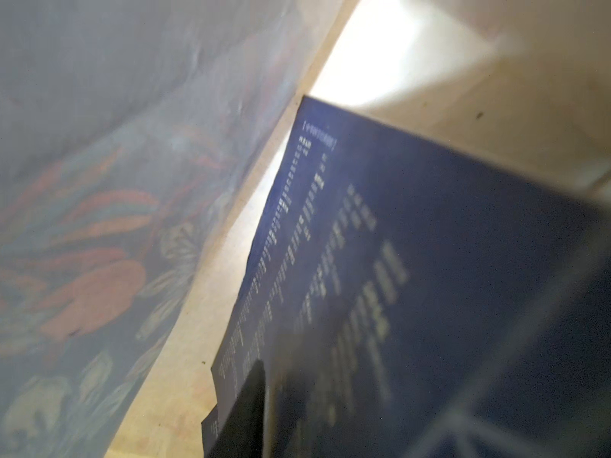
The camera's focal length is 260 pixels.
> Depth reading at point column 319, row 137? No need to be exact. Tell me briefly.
Depth: 97mm.
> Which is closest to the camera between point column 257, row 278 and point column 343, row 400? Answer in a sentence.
The closer one is point column 343, row 400.
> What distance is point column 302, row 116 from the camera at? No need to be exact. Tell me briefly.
Estimated at 107mm.
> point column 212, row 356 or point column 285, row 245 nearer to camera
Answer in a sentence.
Point column 285, row 245 is the nearer one.
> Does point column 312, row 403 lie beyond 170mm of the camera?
No.
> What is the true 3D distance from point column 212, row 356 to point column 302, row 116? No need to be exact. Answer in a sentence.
I get 131mm.
